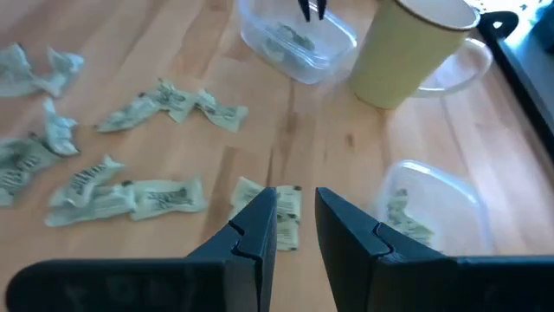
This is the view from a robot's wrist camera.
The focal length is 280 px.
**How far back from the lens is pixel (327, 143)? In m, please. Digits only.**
0.297

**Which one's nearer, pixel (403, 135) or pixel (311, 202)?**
pixel (311, 202)

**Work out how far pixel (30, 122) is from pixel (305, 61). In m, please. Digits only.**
0.271

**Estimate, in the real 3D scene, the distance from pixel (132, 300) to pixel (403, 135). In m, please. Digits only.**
0.340

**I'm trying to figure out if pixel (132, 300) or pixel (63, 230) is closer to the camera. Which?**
pixel (132, 300)

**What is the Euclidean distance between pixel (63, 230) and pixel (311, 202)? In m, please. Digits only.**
0.191

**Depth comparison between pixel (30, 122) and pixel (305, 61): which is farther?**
pixel (305, 61)

